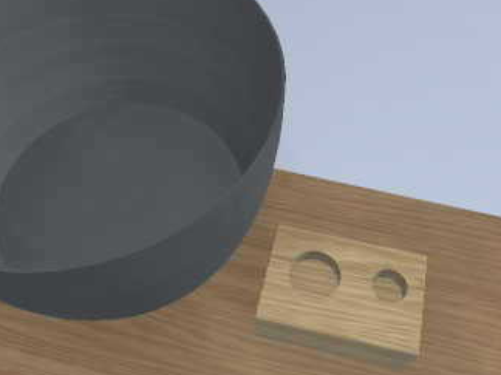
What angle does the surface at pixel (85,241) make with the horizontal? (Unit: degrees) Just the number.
0
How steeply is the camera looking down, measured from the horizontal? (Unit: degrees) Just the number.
58
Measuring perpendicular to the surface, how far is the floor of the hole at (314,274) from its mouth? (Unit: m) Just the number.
0.010
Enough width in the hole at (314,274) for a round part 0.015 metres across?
Yes
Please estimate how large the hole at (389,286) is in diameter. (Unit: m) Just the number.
0.017
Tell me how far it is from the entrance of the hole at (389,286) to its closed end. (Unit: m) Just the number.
0.010
